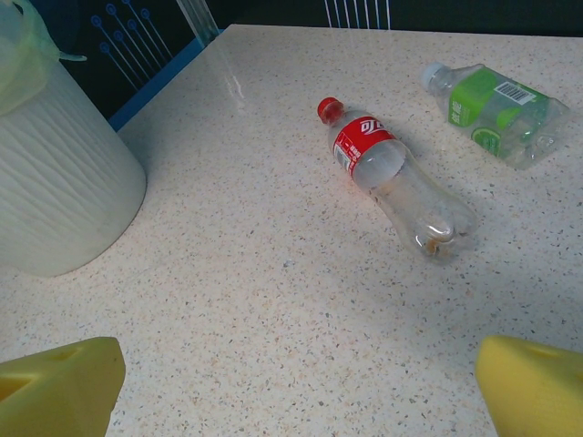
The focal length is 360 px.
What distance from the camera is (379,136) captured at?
350 mm

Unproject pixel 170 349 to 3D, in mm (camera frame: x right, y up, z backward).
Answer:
(-122, -127, -355)

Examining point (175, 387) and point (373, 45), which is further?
point (373, 45)

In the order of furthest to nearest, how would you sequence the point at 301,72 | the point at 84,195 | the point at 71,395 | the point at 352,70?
the point at 301,72 → the point at 352,70 → the point at 84,195 → the point at 71,395

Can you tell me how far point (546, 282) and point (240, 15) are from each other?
719 millimetres

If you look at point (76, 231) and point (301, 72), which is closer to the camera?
point (76, 231)

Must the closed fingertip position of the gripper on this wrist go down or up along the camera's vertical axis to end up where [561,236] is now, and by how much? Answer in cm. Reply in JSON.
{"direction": "up", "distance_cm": 2.2}

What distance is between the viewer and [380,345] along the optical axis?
0.297 m

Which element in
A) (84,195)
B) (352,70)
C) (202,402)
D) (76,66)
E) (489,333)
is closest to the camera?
(489,333)

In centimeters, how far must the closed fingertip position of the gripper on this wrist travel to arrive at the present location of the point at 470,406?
22.8

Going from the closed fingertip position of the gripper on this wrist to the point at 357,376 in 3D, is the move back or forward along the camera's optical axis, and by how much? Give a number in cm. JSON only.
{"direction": "forward", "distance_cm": 19.6}

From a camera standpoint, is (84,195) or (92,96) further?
(92,96)

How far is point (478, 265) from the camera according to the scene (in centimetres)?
31.0

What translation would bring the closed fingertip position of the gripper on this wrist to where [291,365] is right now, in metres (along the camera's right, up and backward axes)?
(-0.002, -0.090, -0.217)

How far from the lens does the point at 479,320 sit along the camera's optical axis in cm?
28.5

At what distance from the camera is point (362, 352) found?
298 millimetres

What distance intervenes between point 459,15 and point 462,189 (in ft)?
0.967

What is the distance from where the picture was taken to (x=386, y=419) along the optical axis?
0.266 metres

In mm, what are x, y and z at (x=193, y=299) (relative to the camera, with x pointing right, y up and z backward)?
(-106, -83, -381)

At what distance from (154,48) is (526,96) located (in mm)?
685

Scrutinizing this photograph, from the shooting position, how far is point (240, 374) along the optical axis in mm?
318

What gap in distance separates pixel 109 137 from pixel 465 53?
1.589 feet

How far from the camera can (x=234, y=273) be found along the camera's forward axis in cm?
38.4

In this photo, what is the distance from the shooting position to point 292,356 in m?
0.314

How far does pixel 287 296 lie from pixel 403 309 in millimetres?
109

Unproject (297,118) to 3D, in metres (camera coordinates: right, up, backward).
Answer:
(0.006, 0.146, -0.502)

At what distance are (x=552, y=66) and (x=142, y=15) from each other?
69.6 centimetres
